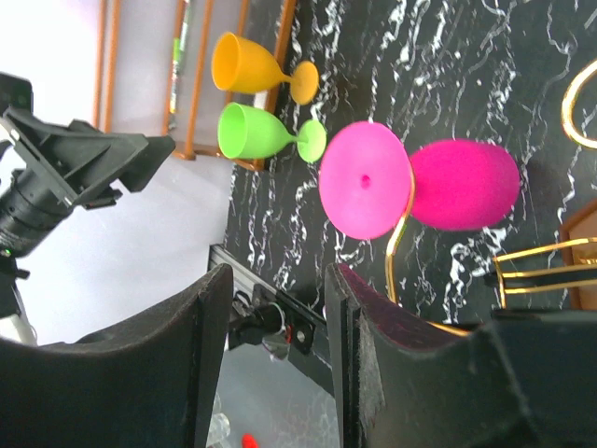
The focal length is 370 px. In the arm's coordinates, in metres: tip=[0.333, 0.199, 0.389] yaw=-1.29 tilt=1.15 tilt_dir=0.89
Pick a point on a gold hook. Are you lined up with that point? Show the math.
Gold hook: pixel (576, 135)
Going straight down, the gripper lands at: (557, 237)
Error right in the picture: about 0.019 m
Error up in the picture: about 0.102 m
Picture right, in the arm's axes = (cos(yaw), sin(yaw)) = (cos(-1.29), sin(-1.29)) = (0.277, -0.961)
Picture up, in the arm's axes = (-sin(yaw), cos(yaw)) = (0.961, 0.277)
Move = error right * picture right + error up * picture up = 0.019 * (0.277, -0.961) + 0.102 * (0.961, 0.277) = (0.103, 0.010) m
Target = tip + move = (0.333, 0.199) + (0.103, 0.010) = (0.436, 0.209) m
Distance to move = sqrt(0.103^2 + 0.010^2) = 0.103 m
Lined up (within 0.02 m)? 0.103 >= 0.02, so no
